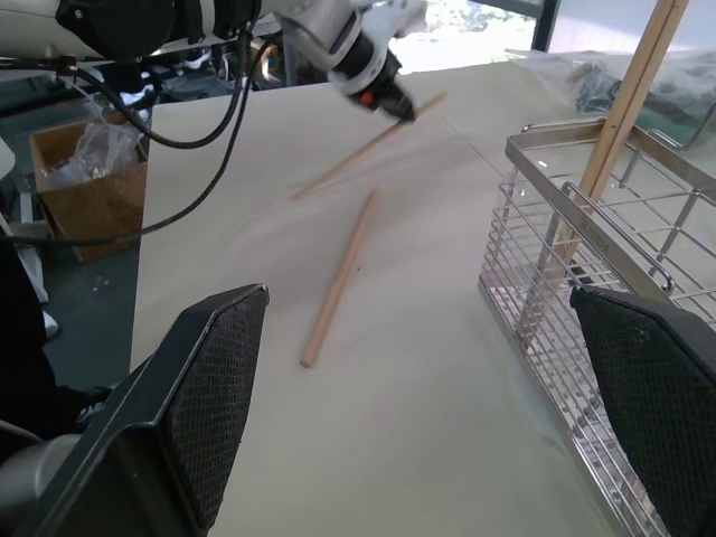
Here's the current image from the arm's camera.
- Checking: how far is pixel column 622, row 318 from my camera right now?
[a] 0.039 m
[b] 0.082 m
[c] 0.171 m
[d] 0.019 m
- b
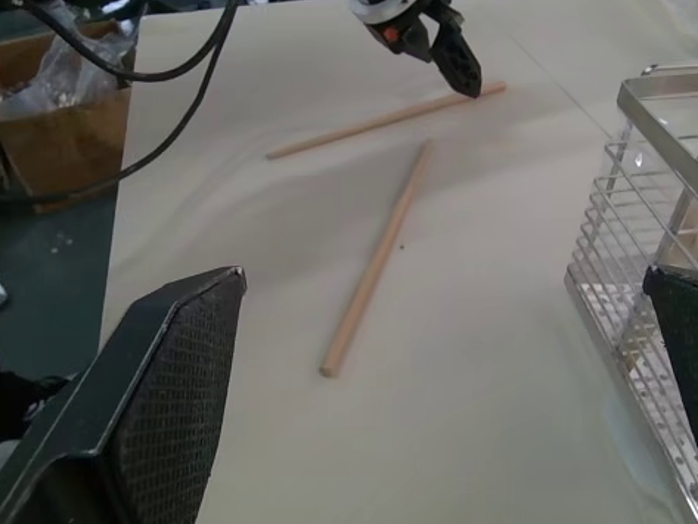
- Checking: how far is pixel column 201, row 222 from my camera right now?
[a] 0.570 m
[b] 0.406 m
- b
